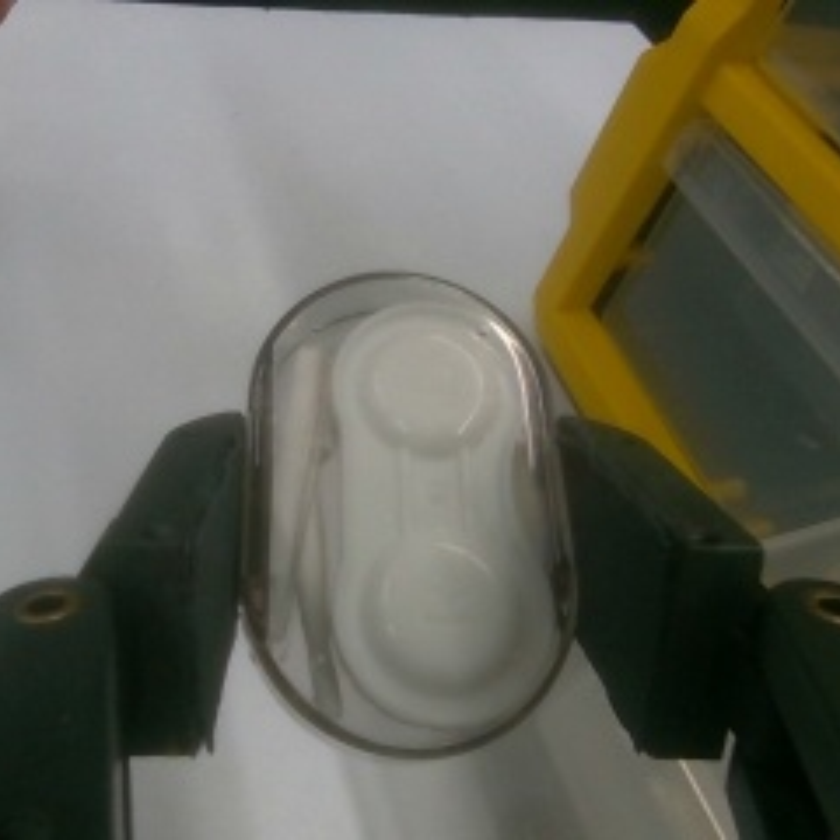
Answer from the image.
Query: Can you see the case?
Result: Yes
